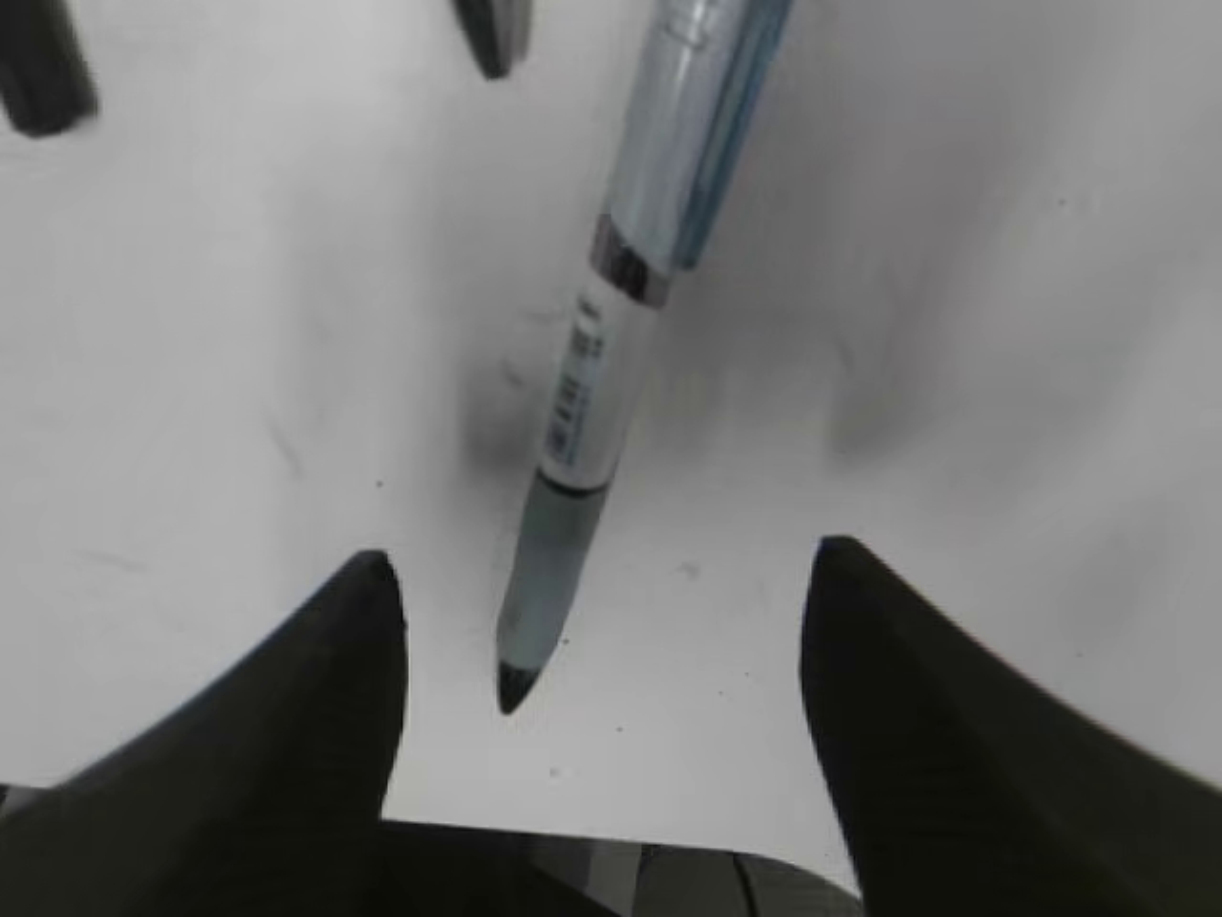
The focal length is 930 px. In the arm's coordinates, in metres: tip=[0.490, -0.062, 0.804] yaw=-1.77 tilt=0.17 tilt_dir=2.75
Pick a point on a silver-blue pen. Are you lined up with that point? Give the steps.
Silver-blue pen: pixel (611, 365)
Going straight down, the gripper lands at: (608, 501)
Error right in the picture ≈ 0.000 m
Error up in the picture ≈ 0.025 m
Picture right, in the arm's axes = (cos(yaw), sin(yaw)) = (cos(-1.77), sin(-1.77)) = (-0.198, -0.980)
Picture up, in the arm's axes = (-sin(yaw), cos(yaw)) = (0.980, -0.198)
Move = error right · picture right + error up · picture up = 0.000 · (-0.198, -0.980) + 0.025 · (0.980, -0.198) = (0.025, -0.005) m
Target = tip + move = (0.490, -0.062) + (0.025, -0.005) = (0.515, -0.067) m
Distance to move = √(0.025² + (-0.005)²) = 0.025 m
Lined up (within 0.02 m)? 0.025 ≥ 0.02, so no
